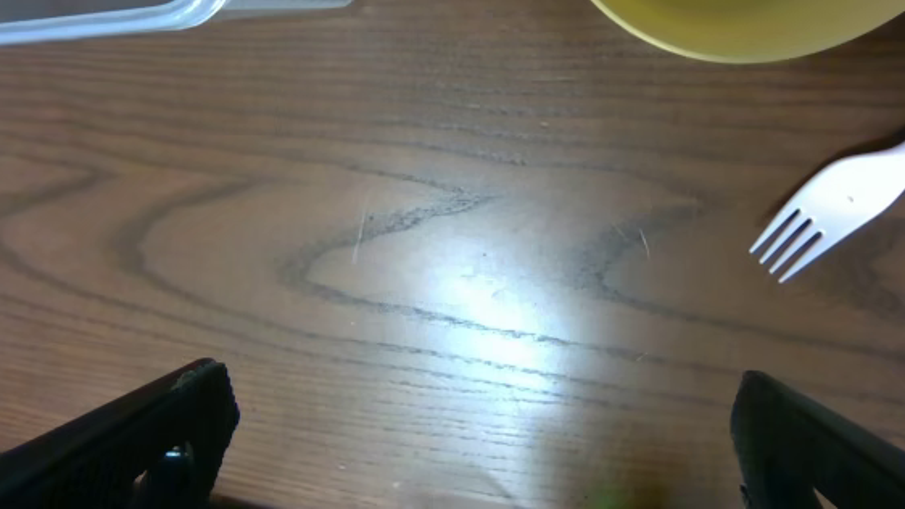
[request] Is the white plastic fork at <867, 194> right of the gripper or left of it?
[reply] Right.
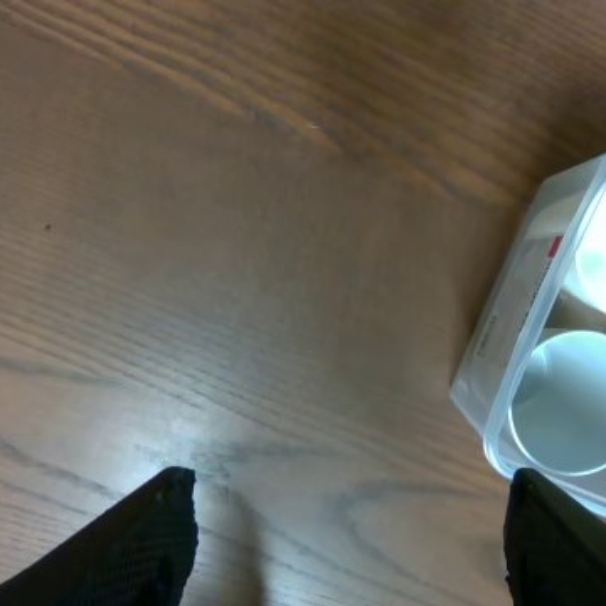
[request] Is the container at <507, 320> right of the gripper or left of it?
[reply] Right.
